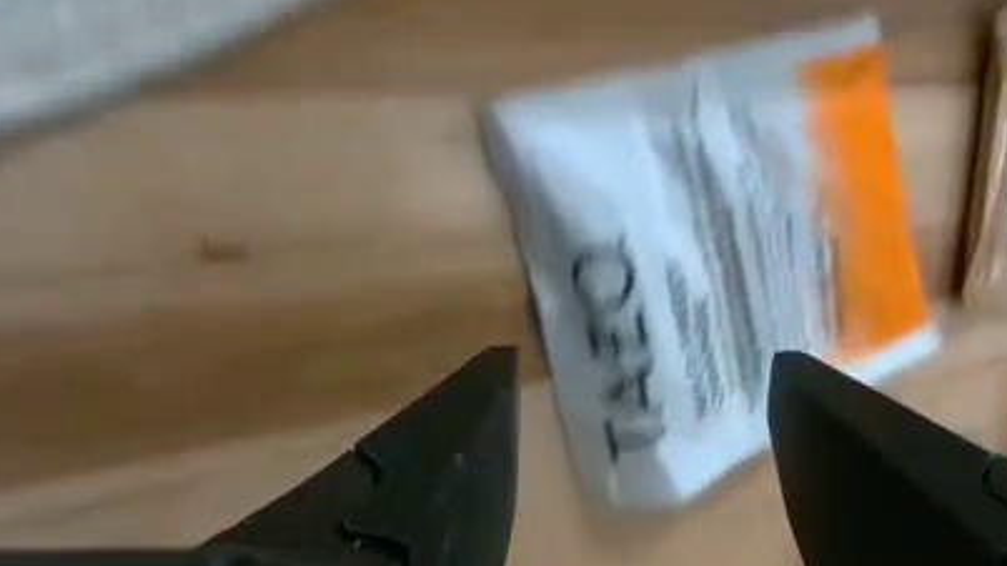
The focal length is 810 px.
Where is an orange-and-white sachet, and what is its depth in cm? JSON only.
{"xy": [720, 256], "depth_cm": 13.8}
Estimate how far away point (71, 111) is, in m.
0.092
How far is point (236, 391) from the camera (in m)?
0.106
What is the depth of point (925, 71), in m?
0.160
